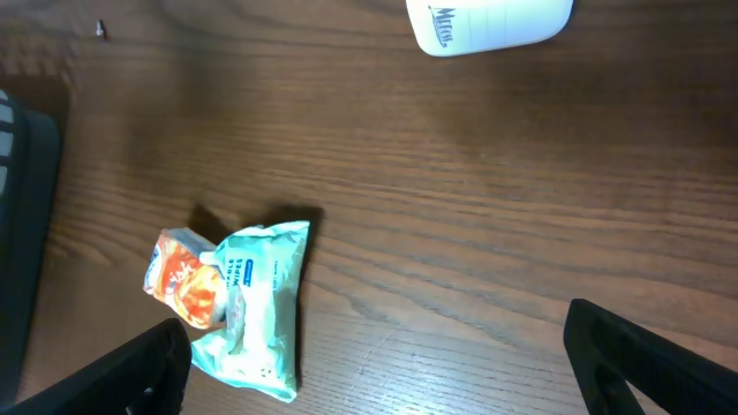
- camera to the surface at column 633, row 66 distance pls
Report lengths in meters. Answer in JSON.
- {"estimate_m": 0.217}
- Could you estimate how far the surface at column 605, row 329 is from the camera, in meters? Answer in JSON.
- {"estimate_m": 0.078}
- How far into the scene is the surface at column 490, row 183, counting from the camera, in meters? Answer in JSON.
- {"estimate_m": 0.239}
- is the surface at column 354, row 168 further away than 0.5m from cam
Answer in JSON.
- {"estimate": false}
